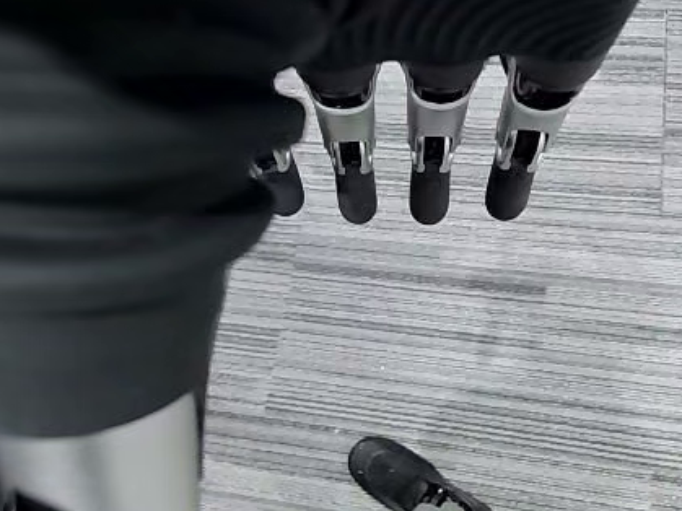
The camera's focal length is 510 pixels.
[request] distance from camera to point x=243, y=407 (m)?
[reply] Around 0.649m
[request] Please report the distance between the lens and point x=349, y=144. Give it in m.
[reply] Around 0.158m
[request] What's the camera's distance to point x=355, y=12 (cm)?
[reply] Around 7.2cm
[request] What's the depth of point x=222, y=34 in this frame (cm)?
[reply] Around 5.2cm
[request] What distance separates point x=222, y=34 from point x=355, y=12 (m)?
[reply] Around 0.026m
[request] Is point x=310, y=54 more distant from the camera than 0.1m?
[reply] No
